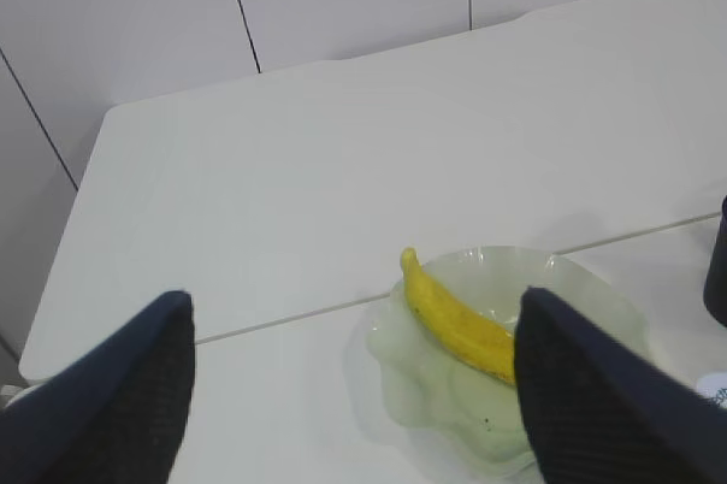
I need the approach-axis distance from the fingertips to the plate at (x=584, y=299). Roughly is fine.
34 centimetres.
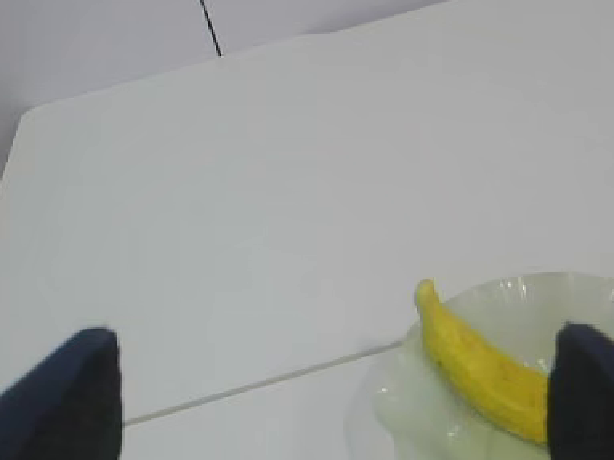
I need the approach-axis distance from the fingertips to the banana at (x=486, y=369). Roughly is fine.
34 centimetres.
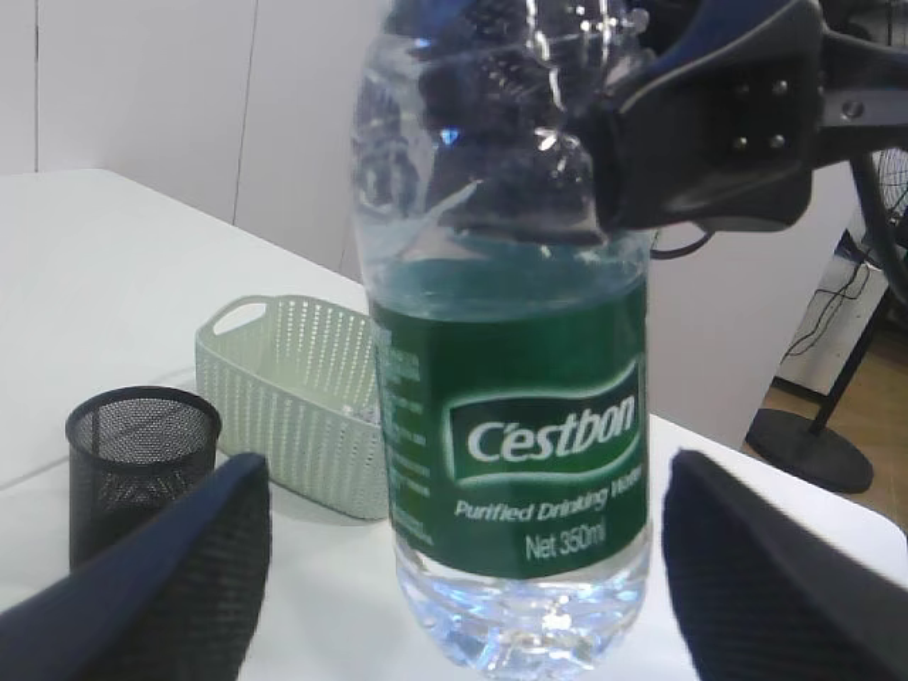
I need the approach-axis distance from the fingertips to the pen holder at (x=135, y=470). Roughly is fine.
22 centimetres.
